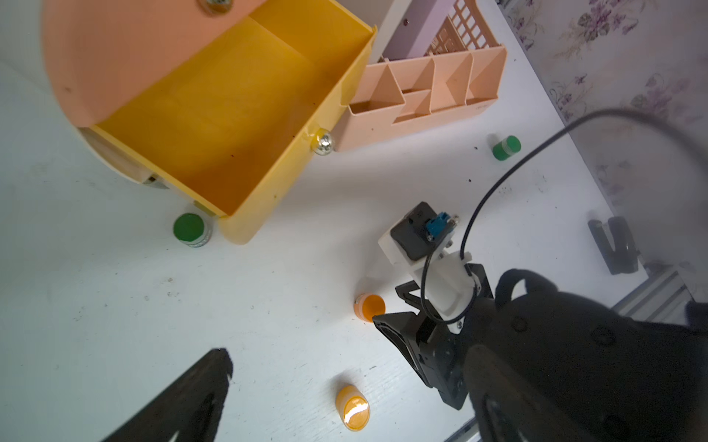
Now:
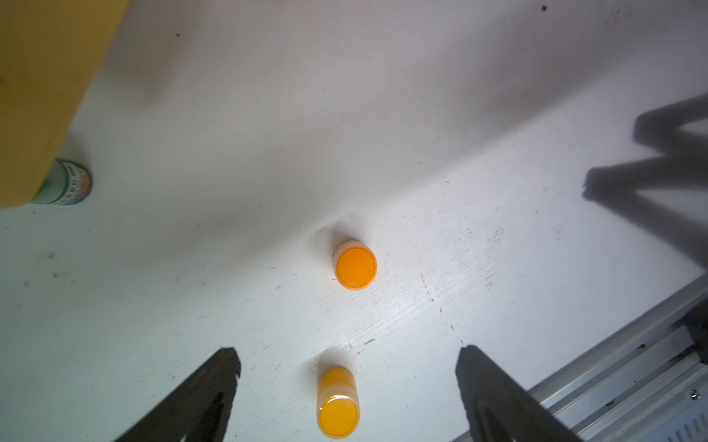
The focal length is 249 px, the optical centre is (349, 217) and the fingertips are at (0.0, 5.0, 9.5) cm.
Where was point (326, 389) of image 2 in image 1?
[343, 400]
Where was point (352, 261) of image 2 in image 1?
[371, 304]
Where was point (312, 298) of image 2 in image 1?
[338, 331]
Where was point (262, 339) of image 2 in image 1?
[301, 358]
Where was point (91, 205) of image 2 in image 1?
[207, 250]
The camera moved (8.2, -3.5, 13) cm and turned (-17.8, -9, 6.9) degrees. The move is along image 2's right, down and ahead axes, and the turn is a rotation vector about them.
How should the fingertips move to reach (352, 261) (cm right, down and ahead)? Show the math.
In image 1: (371, 304)
Lens distortion: small
With the camera's turn undone = (371, 304) rotated by (17.8, 9, -6.9) degrees = (415, 219)
Disparity in x = 415 - 352 = 63 px
Pixels from centre = 415 - 349 = 66 px
Depth = (focal length × move right - pixels from centre × move ahead) / disparity = (249 × 8.2 - 66 × 13) / 63 = (2041.8 - 858) / 63 = 1183.8 / 63 = 18.8 cm
Right of the camera ≈ 0.2 cm
Down from the camera ≈ 3.1 cm
Offset = (right, down, depth) - fingertips = (0.2, 3.1, 18.8) - (0.0, 5.0, 9.5) = (0.2, -1.9, 9.3) cm
Is that point where the fingertips would close? no
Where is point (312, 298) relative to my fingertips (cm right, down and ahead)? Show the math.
In image 1: (338, 331)
Lens distortion: small
With the camera's turn undone = (338, 331) rotated by (17.8, 9, -6.9) degrees = (385, 245)
Disparity in x = 385 - 312 = 73 px
Pixels from centre = 385 - 349 = 36 px
Depth = (focal length × move right - pixels from centre × move ahead) / disparity = (249 × 8.2 - 36 × 13) / 73 = (2041.8 - 468) / 73 = 1573.8 / 73 = 21.6 cm
Right of the camera ≈ -3.2 cm
Down from the camera ≈ 6.5 cm
Offset = (right, down, depth) - fingertips = (-3.2, 6.5, 21.6) - (0.0, 5.0, 9.5) = (-3.2, 1.5, 12.1) cm
Is that point where the fingertips would close? no
